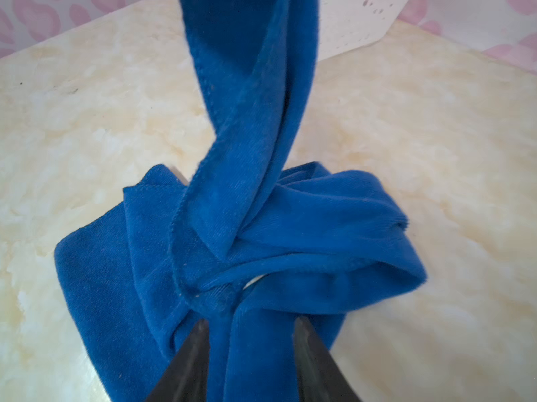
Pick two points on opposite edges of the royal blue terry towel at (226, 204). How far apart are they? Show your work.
Physical span ≈ 22.4 cm
Edge pixels: (58, 274), (322, 166)
Span in the image = √((322 - 58)² + (274 - 166)²) = 285 px
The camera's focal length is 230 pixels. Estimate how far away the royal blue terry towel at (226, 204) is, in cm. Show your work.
Distance from the camera = focal length × physical span / span in the image = 230 × 22.4 / 285 = 18.1 cm
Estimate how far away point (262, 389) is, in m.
0.130
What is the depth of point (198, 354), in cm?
7.4
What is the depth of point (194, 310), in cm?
14.7
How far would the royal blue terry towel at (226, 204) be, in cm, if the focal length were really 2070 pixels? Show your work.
Distance from the camera = focal length × physical span / span in the image = 2070 × 22.4 / 285 = 162.7 cm
